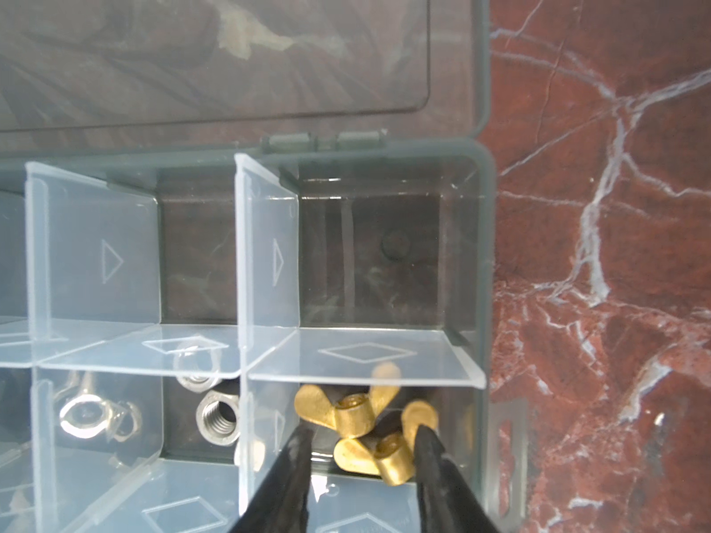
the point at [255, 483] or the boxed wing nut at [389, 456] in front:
the point at [255, 483]
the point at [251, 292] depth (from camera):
9.3 cm
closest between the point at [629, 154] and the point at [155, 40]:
the point at [629, 154]
